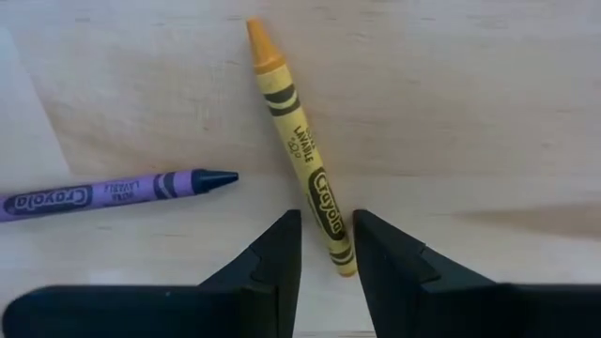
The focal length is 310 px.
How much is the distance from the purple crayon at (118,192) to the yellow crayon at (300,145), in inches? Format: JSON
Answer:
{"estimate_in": 2.3}
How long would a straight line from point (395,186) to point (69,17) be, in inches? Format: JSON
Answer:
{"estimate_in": 4.0}
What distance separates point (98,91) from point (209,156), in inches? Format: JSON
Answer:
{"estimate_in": 1.3}
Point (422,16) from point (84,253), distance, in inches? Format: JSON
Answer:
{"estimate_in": 5.4}
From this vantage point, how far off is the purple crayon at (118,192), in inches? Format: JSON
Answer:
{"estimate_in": 3.7}
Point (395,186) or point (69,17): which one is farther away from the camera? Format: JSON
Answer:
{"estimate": "point (395,186)"}
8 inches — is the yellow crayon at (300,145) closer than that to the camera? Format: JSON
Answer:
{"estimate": true}
